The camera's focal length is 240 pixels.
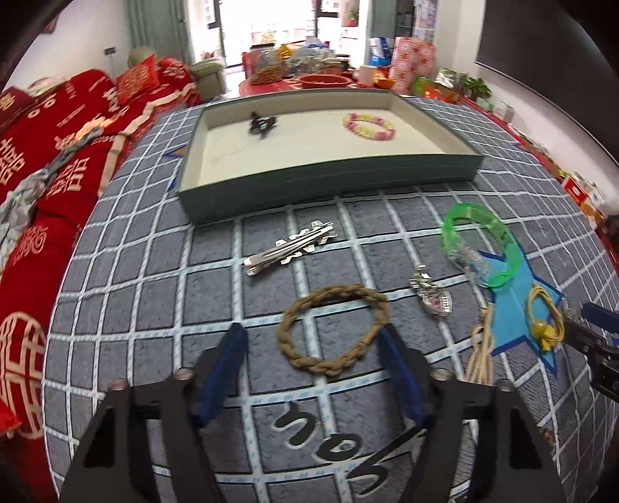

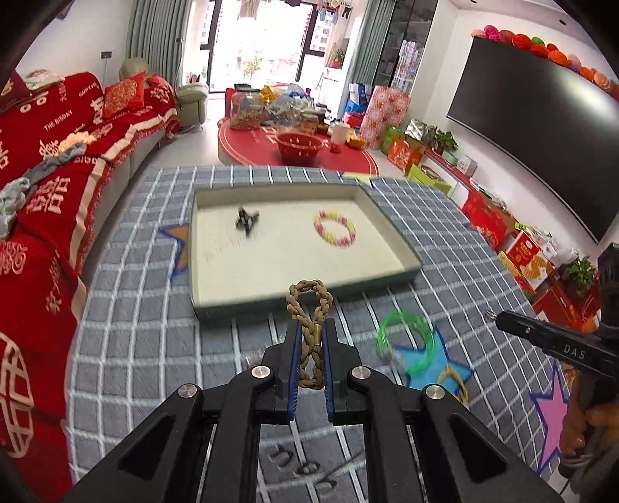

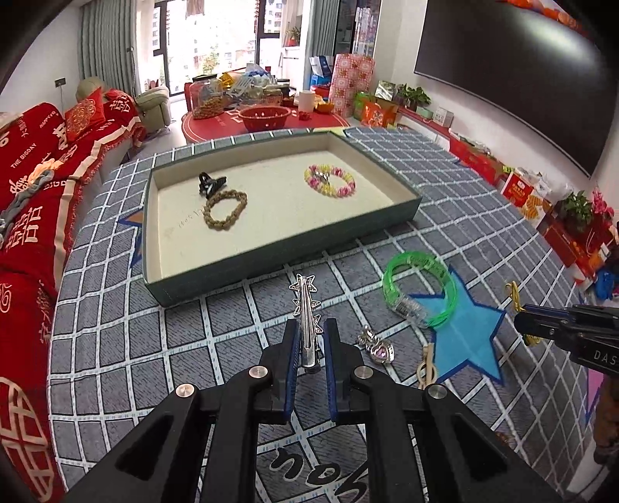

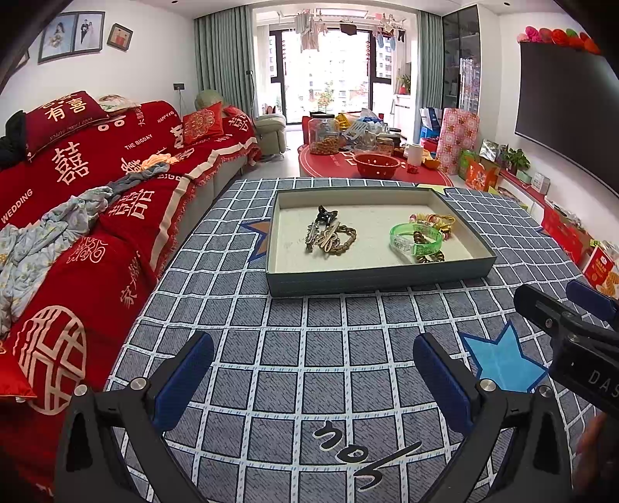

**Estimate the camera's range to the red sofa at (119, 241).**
Approximately 621 mm.

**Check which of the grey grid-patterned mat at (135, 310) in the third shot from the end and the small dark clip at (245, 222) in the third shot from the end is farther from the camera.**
I think the small dark clip.

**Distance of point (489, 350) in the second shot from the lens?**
261 mm from the camera.

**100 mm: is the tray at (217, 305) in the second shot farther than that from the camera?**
yes

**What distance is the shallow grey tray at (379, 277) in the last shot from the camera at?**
The camera is 242 mm from the shallow grey tray at (379, 277) in the last shot.

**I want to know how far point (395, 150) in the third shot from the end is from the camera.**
The camera is 2184 mm from point (395, 150) in the third shot from the end.

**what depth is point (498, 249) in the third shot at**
It's roughly 258 mm from the lens.

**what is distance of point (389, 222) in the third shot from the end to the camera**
Approximately 362 mm.

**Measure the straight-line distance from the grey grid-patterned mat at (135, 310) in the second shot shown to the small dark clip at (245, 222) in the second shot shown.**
Just about 187 mm.

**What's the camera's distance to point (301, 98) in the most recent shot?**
Its depth is about 3721 mm.

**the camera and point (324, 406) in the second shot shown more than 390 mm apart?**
no

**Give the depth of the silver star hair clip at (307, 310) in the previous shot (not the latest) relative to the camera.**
Somewhere near 135 mm.

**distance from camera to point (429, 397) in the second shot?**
I'd estimate 58 mm.

